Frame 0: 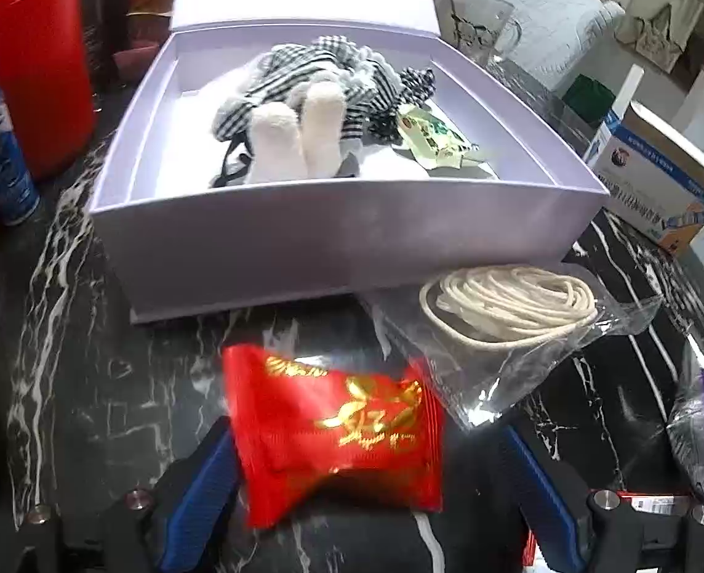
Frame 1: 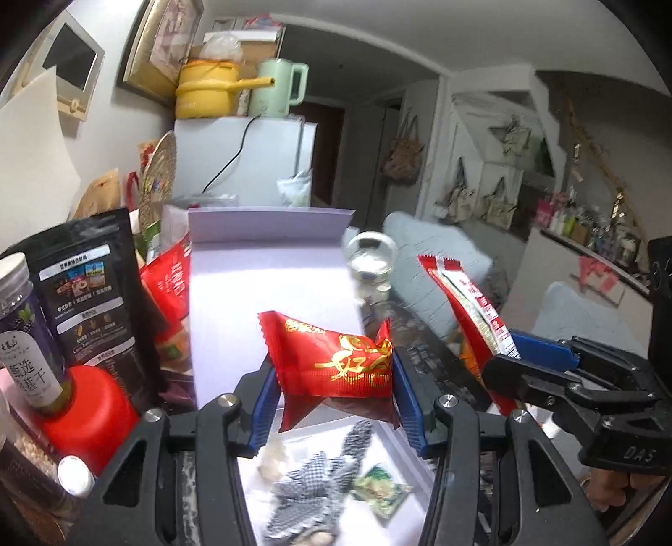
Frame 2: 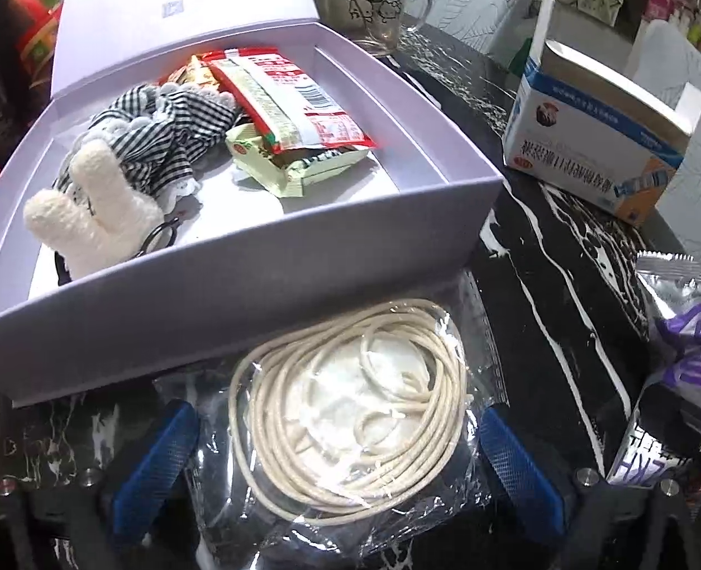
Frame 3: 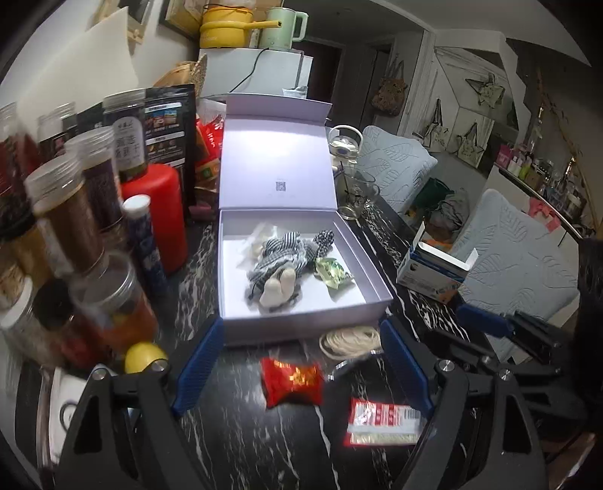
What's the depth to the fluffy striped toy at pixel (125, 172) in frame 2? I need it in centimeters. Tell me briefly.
Its depth is about 11.4 centimeters.
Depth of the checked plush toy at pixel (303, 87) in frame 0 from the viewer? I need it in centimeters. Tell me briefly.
It's about 14.4 centimeters away.
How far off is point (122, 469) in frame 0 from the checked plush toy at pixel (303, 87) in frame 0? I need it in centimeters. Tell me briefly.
The distance is about 16.2 centimeters.
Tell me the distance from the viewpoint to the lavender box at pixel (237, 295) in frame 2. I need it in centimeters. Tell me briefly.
I'd say 9.8 centimeters.
